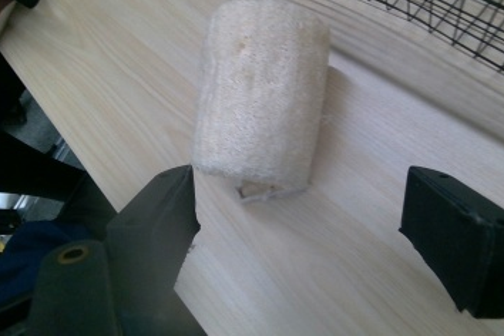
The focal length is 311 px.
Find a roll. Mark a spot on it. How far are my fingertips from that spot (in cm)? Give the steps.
Where the fingertips would meet: pixel (296, 182), depth ~ 11.2 cm
Roll: pixel (261, 94), depth ~ 13.2 cm
Ahead = object depth - fingertip depth = 13.2 - 11.2 = 2.0 cm
Right of the fingertips ~ -1.3 cm
Down from the fingertips ~ -3.6 cm
Straight-line distance = sqrt(ahead**2 + right**2 + down**2) = sqrt(2.0**2 + (-1.3)**2 + (-3.6)**2) = 4.3 cm
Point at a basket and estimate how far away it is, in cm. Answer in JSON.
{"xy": [498, 29], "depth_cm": 14.9}
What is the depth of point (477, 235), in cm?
6.8
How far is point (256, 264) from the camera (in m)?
0.178
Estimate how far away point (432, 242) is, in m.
0.085
